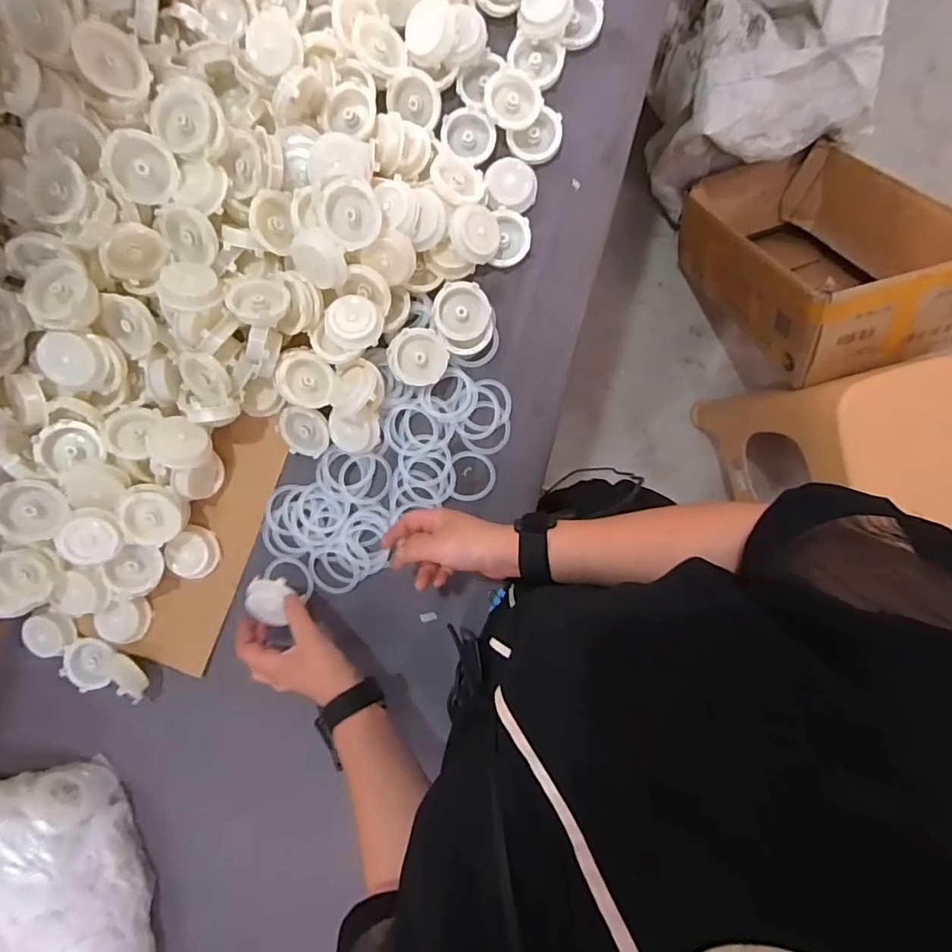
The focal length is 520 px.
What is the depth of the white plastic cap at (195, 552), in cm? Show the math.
Endpoints: (163, 552), (221, 552)
Actual size ≈ 6.5 cm
Apparent size = 221 - 163 = 58 px
Distance = focal length × actual size / apparent size = 520 × 6.5 / 58 = 58.3 cm
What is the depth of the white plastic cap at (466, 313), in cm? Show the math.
Endpoints: (461, 281), (461, 344)
Actual size ≈ 6.7 cm
Apparent size = 344 - 281 = 63 px
Distance = focal length × actual size / apparent size = 520 × 6.7 / 63 = 55.3 cm
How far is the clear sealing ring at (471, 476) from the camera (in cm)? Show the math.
Endpoints: (471, 450), (471, 502)
Actual size ≈ 5.8 cm
Apparent size = 502 - 450 = 52 px
Distance = focal length × actual size / apparent size = 520 × 5.8 / 52 = 58.0 cm
